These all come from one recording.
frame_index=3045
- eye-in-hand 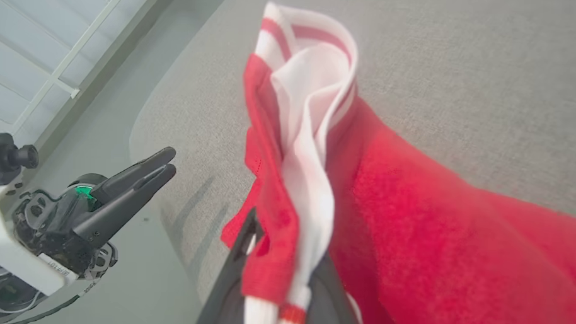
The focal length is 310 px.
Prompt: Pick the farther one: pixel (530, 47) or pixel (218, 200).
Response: pixel (218, 200)

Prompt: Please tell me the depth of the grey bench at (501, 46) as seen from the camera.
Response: about 20.9 centimetres

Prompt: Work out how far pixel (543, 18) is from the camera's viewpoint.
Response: about 20.4 centimetres

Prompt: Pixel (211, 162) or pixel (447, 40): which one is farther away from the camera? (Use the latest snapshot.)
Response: pixel (211, 162)

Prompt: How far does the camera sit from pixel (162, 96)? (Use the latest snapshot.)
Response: about 49.3 centimetres

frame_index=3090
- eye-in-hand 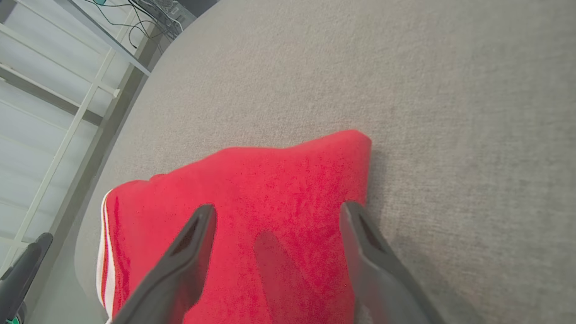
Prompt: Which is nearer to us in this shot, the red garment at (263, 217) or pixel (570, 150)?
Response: pixel (570, 150)

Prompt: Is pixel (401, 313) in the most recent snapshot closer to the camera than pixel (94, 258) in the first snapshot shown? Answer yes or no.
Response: yes

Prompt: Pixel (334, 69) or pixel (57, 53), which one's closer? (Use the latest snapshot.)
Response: pixel (334, 69)

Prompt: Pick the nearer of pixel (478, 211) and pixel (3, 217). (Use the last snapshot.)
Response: pixel (478, 211)

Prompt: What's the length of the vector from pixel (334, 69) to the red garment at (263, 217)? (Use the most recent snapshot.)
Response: about 11.6 centimetres

